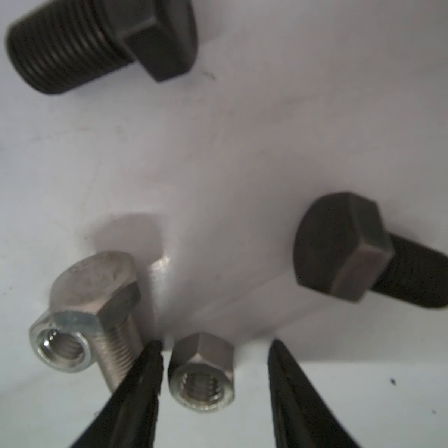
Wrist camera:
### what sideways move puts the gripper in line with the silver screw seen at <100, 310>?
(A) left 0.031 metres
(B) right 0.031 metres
(A)

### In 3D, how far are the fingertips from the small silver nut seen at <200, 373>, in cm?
1.2 centimetres

